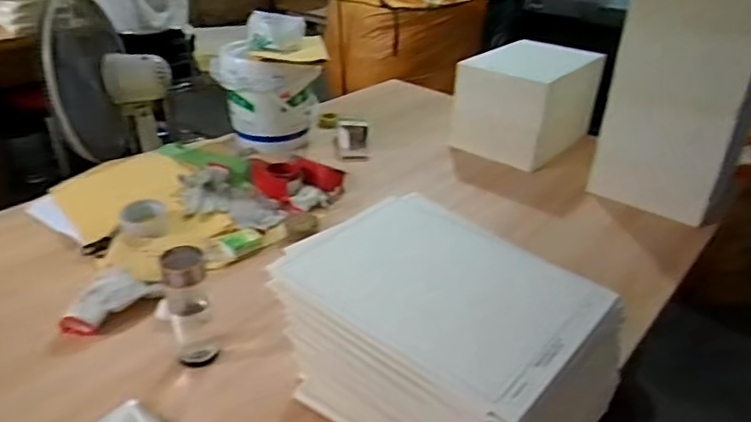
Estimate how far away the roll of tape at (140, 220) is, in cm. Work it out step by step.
Edges: (119, 219), (166, 219)
Real size ≈ 9.5 cm
Size in pixels = 166 − 119 = 47 px
Focal length ≈ 570 px
Distance from the camera = focal length × real size ÷ size in pixels = 570 × 9.5 ÷ 47 = 115.2 cm
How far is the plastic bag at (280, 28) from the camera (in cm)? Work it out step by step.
Edges: (247, 29), (305, 33)
Real size ≈ 14.5 cm
Size in pixels = √((305 − 247)² + (33 − 29)²) = 58 px
Distance from the camera = focal length × real size ÷ size in pixels = 570 × 14.5 ÷ 58 = 142.5 cm
